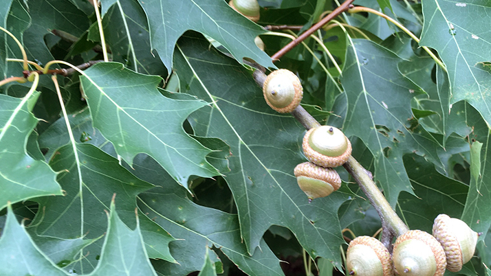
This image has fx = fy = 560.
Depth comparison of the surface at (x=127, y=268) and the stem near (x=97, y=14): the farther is the stem near (x=97, y=14).
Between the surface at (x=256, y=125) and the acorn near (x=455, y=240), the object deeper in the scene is the surface at (x=256, y=125).
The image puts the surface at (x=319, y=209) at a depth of 24 centimeters.
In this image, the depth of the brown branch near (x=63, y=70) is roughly 24 centimeters.
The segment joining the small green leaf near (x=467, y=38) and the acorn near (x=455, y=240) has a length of 9 centimeters.
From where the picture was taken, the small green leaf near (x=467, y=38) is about 23 centimeters away.
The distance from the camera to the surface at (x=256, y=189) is 24 centimeters.
